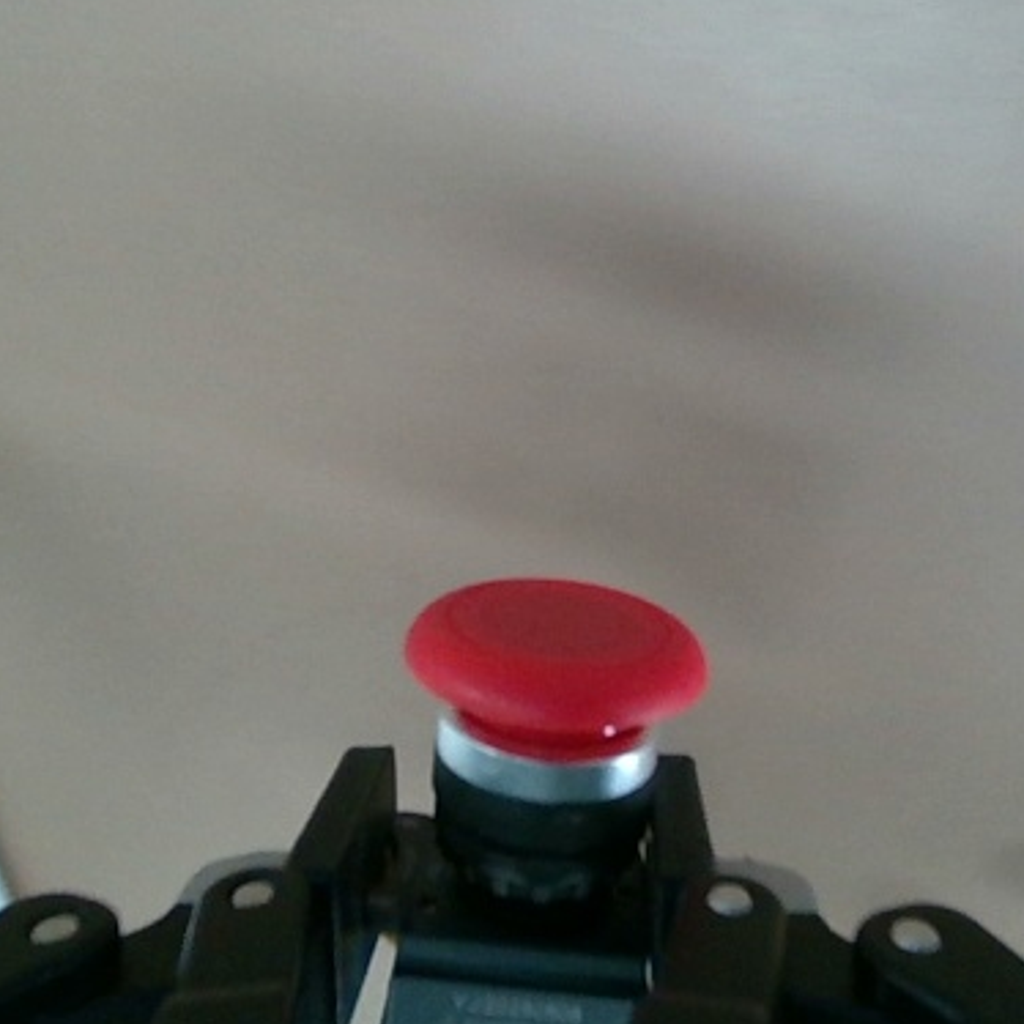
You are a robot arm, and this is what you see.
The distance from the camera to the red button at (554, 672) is 13 centimetres.
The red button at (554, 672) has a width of 4 centimetres.
